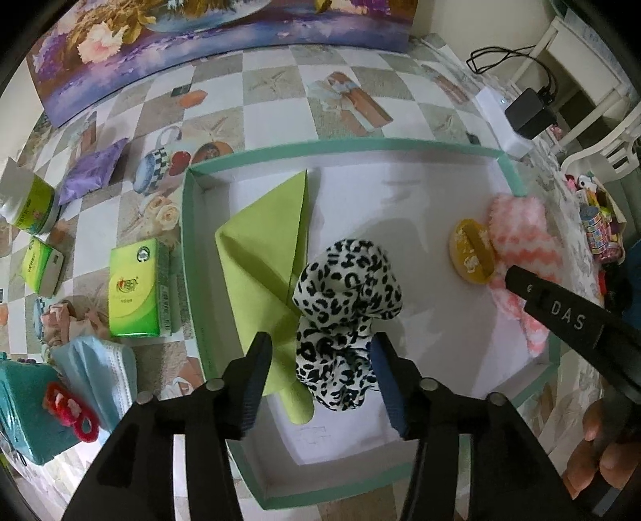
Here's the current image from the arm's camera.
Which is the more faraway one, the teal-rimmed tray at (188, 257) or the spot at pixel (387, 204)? The spot at pixel (387, 204).
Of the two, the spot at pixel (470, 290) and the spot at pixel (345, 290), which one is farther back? The spot at pixel (470, 290).
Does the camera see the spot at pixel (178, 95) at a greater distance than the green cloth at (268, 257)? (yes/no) Yes.
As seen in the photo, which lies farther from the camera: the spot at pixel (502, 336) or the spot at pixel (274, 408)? The spot at pixel (502, 336).
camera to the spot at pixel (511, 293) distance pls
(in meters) ~0.155 m.
